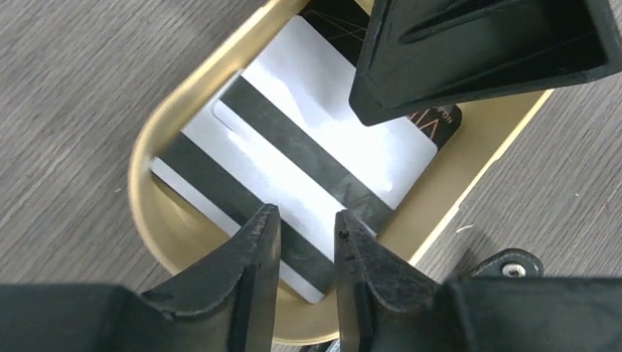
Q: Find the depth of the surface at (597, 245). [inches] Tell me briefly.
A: Somewhere near 9.3 in.
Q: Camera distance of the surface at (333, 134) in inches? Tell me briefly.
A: Looks like 7.1 in.
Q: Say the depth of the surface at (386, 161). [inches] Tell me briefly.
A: 7.3 in.
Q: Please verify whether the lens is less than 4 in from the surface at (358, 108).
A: No
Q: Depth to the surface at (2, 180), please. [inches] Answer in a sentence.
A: It's about 6.3 in away.
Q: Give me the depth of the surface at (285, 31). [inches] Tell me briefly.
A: Close to 6.8 in.
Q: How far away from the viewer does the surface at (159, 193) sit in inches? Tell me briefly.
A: Roughly 6.9 in from the viewpoint.
